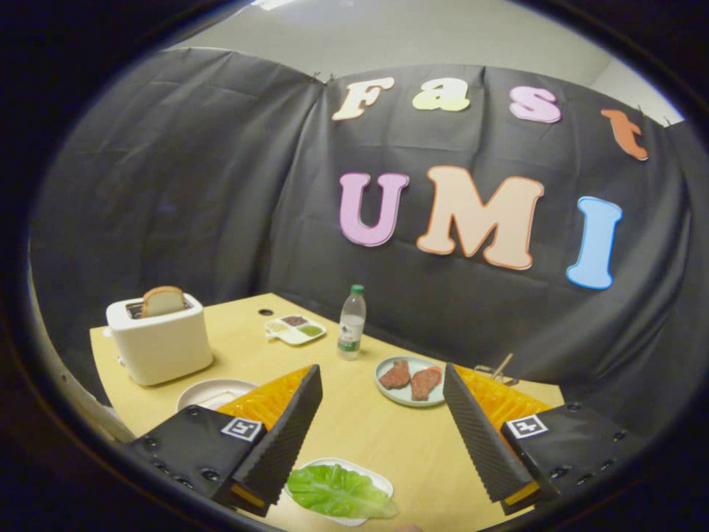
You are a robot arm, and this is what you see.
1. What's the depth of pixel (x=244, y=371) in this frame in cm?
47.1 cm
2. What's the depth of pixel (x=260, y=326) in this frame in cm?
70.1 cm
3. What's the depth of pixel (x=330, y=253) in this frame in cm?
94.5 cm
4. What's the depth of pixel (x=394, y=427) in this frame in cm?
36.1 cm
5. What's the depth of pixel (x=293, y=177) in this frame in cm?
104.7 cm
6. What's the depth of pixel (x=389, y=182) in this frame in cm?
78.2 cm
